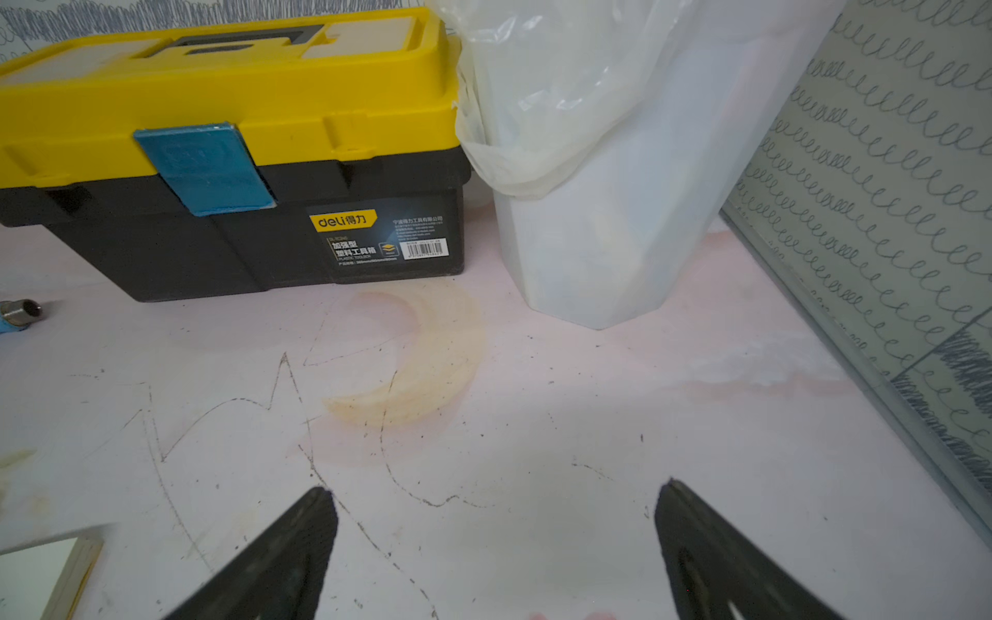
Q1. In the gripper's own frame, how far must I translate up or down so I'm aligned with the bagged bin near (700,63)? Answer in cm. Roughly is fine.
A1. up by 11 cm

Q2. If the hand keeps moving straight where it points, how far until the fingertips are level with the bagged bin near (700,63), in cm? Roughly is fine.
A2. 11 cm

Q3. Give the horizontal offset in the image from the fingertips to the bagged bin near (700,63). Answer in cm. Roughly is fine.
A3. right by 9 cm

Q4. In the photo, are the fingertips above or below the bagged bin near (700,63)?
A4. below

